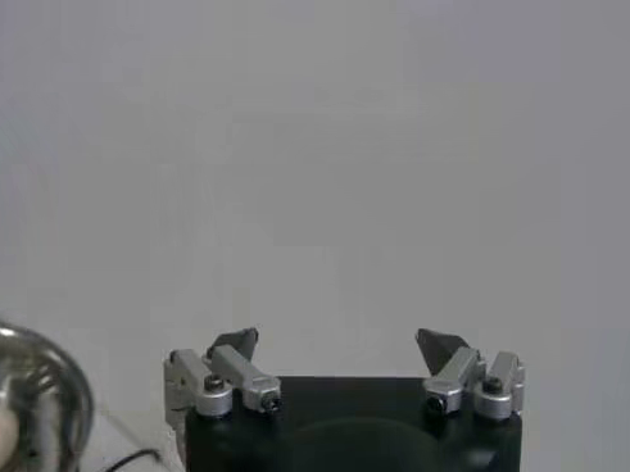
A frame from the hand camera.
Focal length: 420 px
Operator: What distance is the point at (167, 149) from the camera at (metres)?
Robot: 0.565
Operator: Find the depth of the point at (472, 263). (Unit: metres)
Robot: 0.400
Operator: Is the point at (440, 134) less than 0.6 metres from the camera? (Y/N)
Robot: Y
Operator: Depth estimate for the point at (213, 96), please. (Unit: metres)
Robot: 0.530
